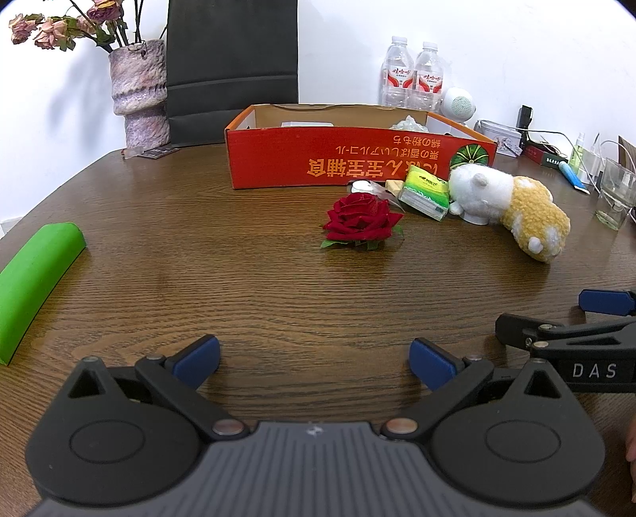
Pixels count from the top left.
distant one of the spot at pixel (359, 78), the spot at pixel (264, 407) = spot at pixel (359, 78)
counter (x, y) = (238, 286)
camera distance difference the spot at pixel (345, 132) vs the spot at pixel (392, 269) (centimeters) = 7.4
